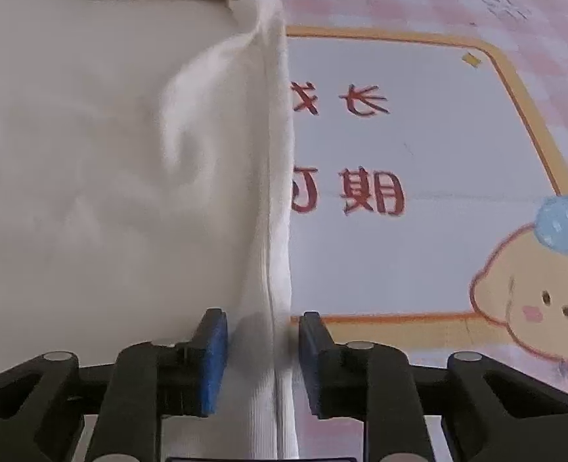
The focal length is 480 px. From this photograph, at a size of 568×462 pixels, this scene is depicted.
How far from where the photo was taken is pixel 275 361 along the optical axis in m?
0.141

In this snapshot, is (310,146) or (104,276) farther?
(310,146)

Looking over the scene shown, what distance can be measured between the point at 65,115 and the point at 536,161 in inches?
9.78

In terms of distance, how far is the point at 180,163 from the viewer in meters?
0.213

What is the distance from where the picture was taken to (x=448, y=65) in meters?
0.276

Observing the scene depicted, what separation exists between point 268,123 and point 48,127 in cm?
11.5

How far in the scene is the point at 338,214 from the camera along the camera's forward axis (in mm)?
205

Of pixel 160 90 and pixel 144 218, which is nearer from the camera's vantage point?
pixel 144 218

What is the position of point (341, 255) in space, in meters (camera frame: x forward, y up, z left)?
(0.194, -0.010, -0.023)

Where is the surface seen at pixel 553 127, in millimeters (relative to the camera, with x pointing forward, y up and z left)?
(246, 57, -156)

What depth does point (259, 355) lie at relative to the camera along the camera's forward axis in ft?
0.469

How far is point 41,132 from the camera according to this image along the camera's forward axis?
8.98 inches

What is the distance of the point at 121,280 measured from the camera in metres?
0.181

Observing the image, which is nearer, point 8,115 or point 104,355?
point 104,355

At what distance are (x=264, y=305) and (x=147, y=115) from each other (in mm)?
129

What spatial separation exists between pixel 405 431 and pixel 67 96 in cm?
24.8

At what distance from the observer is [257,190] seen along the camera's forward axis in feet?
0.672

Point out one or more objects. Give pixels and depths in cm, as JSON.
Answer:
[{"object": "cream T-shirt", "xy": [25, 163], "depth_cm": 21.6}]
